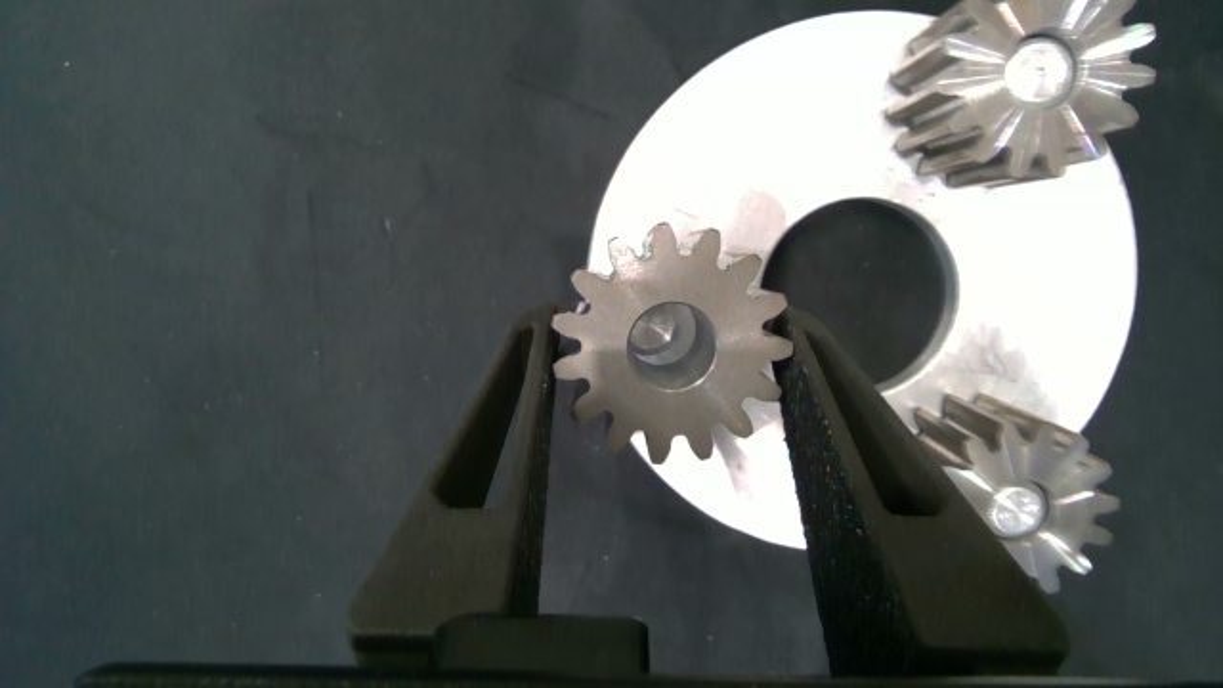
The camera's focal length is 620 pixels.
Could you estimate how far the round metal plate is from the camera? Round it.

approx. 6 in

